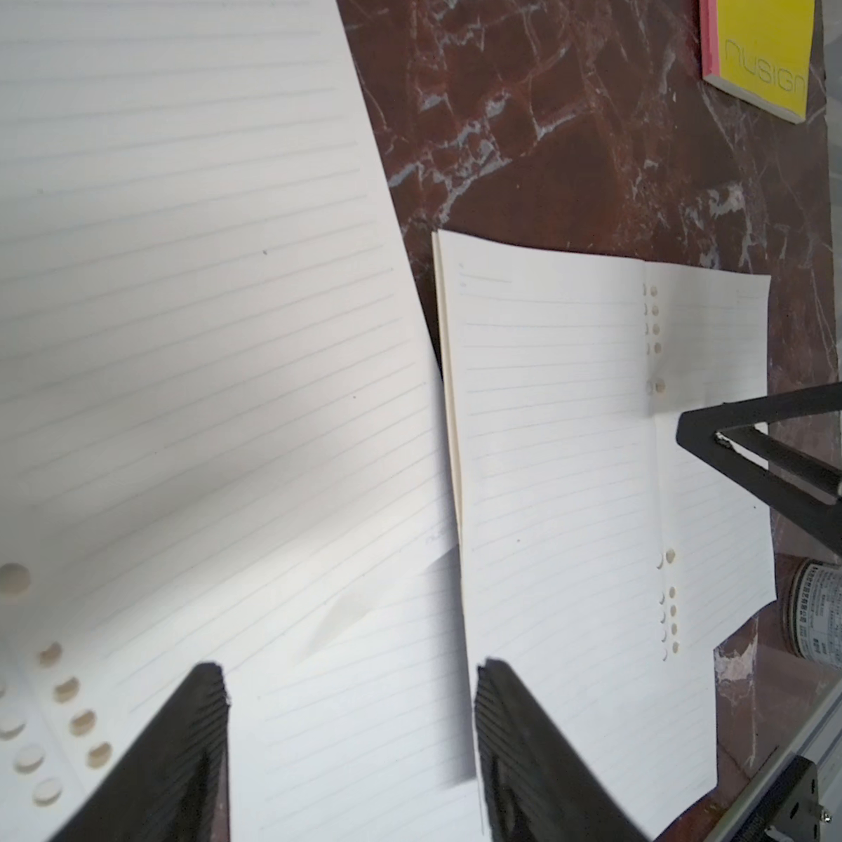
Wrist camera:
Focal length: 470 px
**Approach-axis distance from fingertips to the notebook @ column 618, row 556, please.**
Looks like 4.9 in.

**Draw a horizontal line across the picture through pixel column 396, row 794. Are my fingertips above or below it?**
The fingertips appear above pixel column 396, row 794 in the picture.

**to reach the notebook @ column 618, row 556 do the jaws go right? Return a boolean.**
True

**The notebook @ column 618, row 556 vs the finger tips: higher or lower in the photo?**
In the photo, the notebook @ column 618, row 556 appears higher than the finger tips.

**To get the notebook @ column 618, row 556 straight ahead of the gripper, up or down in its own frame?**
Go down.

